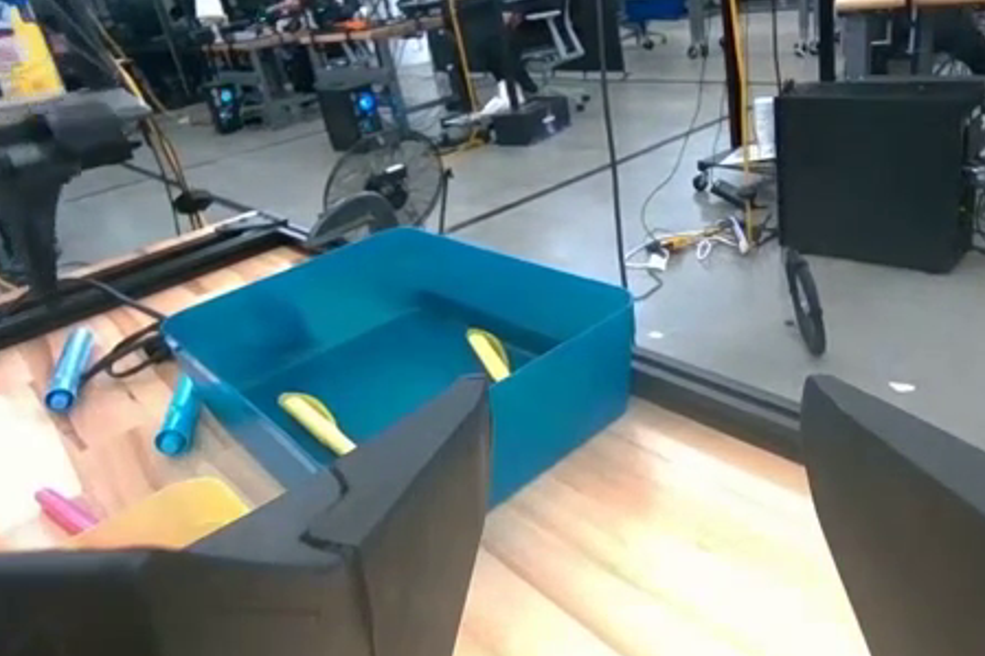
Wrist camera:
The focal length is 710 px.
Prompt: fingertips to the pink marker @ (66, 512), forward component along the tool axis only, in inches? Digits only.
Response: 8.7

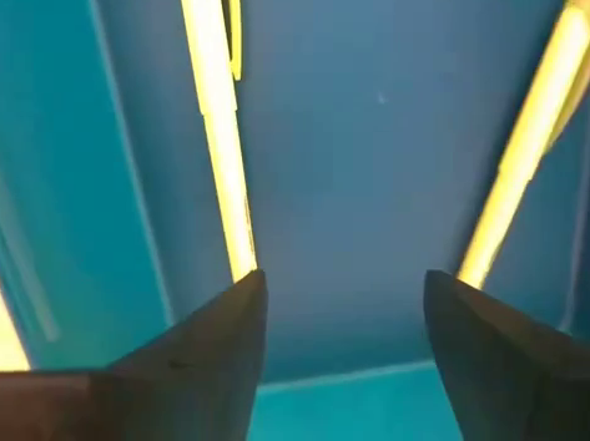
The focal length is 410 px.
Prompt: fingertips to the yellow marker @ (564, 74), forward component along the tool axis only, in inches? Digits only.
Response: 1.9

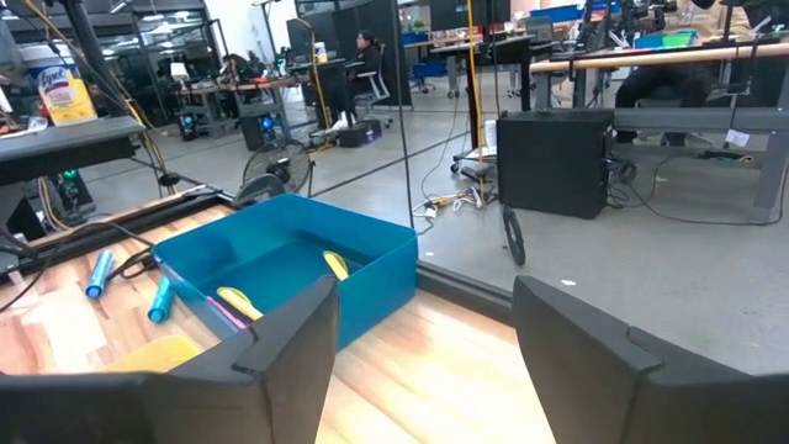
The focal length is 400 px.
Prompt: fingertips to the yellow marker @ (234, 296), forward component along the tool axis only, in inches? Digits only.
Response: 10.8

